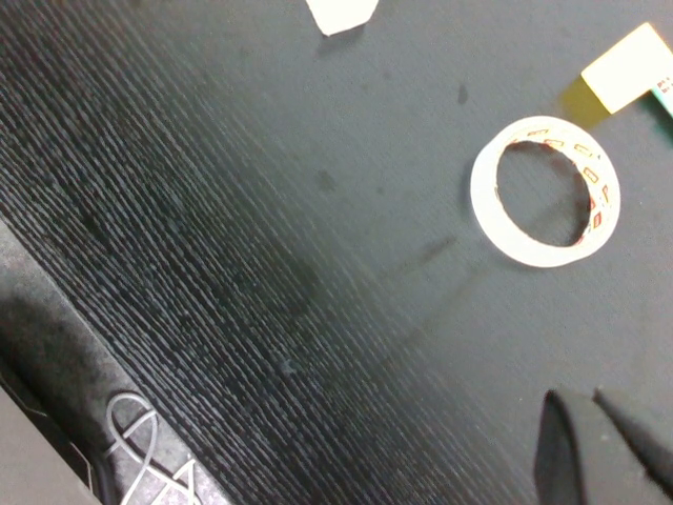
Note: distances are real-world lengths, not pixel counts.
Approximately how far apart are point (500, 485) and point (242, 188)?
0.231 metres

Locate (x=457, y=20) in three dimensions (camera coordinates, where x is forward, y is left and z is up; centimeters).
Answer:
(43.4, -8.8, 16.3)

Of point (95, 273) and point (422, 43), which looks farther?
point (422, 43)

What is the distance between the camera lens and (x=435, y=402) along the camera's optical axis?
376 mm

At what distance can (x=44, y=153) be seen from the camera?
1.157 ft

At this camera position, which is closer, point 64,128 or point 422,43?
point 64,128

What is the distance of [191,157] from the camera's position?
1.218 ft

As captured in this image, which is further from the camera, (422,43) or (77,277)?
(422,43)

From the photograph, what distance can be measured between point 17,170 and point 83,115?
1.87 inches

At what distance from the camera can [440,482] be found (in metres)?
0.368

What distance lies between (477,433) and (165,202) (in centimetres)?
22.7

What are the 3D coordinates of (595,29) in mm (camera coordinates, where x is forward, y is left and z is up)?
(461, -192, 166)

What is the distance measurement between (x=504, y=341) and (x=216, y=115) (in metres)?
0.223

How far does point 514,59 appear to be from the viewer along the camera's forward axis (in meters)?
0.438

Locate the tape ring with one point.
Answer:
(544,188)

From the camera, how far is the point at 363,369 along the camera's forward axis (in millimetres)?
370

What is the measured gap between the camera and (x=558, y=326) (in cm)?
40.4

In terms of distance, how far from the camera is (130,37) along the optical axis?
0.377m
